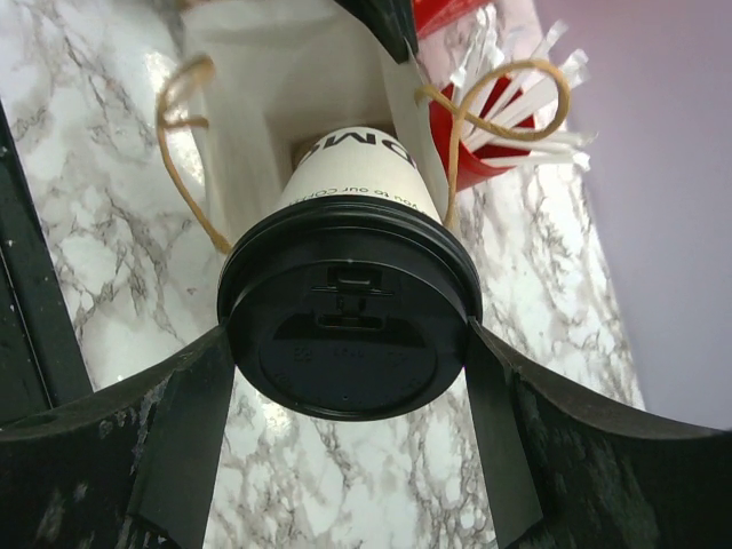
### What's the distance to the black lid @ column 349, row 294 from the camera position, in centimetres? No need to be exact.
Depth: 13cm.

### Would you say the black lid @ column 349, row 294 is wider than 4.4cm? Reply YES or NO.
YES

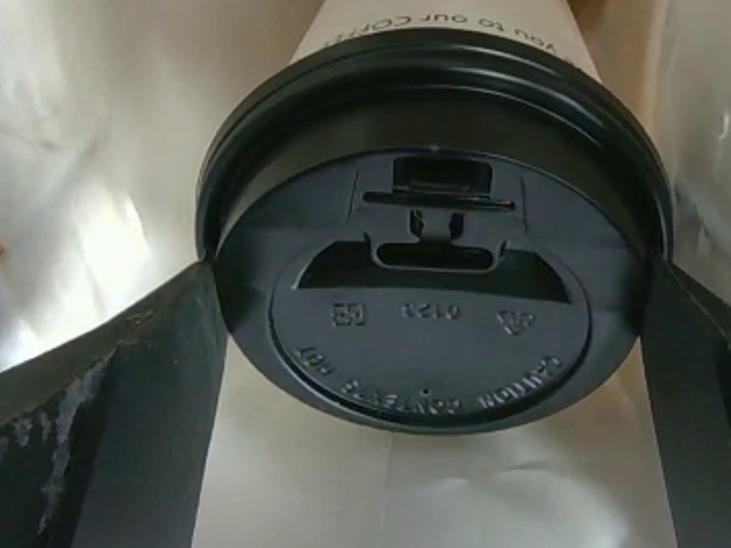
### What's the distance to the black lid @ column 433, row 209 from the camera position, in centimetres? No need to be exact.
Depth: 12cm.

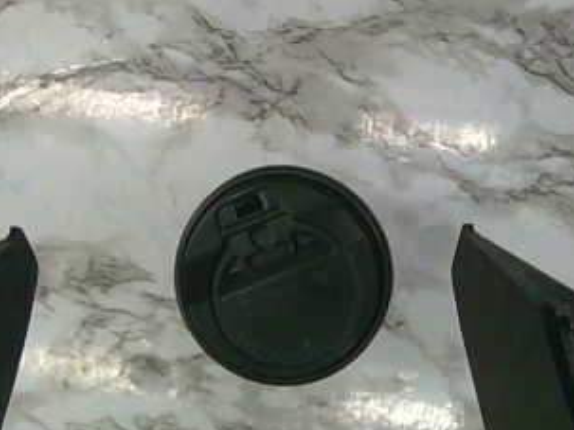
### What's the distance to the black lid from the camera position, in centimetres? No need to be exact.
Depth: 30cm.

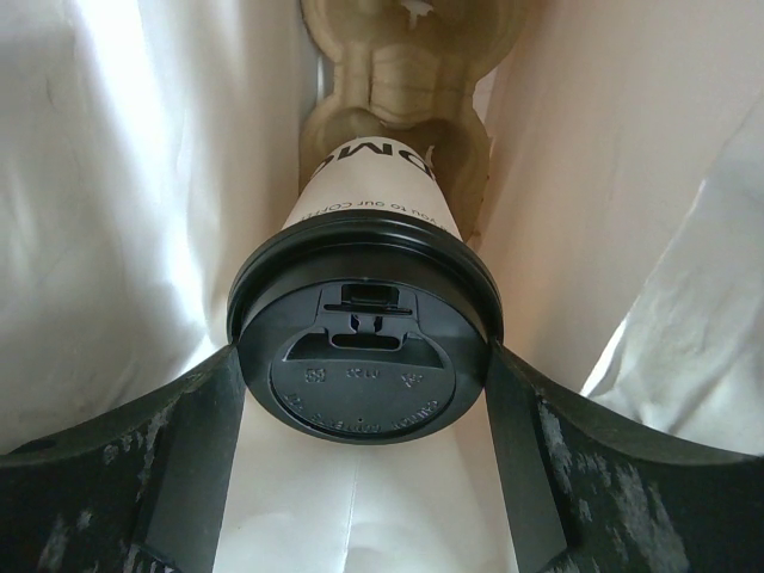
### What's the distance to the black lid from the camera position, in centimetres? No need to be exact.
Depth: 12cm.

